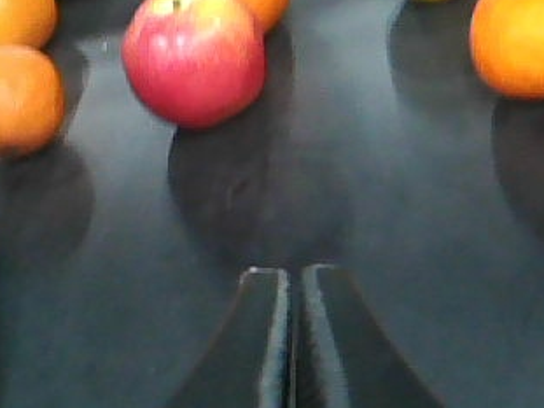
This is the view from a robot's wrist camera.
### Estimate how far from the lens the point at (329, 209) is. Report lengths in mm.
~499 millimetres.

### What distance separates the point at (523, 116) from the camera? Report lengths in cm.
~51.5 centimetres.

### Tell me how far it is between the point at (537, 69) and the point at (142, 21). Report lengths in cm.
~25.3 centimetres.

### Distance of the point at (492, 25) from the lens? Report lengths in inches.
~19.6 inches.

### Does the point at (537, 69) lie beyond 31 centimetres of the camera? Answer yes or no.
Yes.

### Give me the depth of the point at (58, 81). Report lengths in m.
~0.619 metres.

